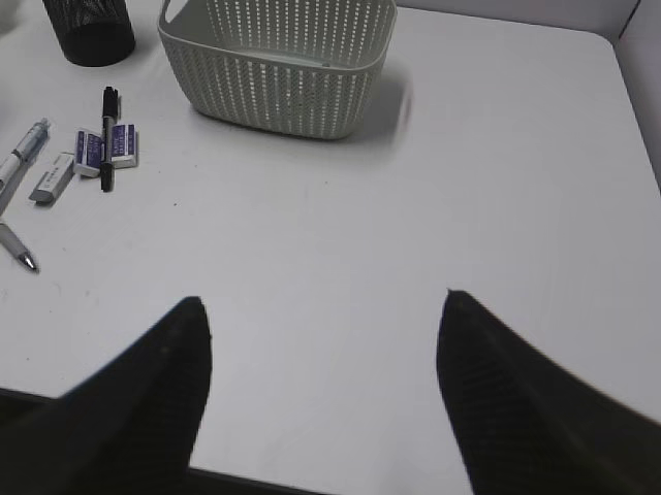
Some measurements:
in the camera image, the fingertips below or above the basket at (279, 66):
Below.
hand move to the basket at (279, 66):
Left 3.4 centimeters, up 2.2 centimeters and forward 33.8 centimeters.
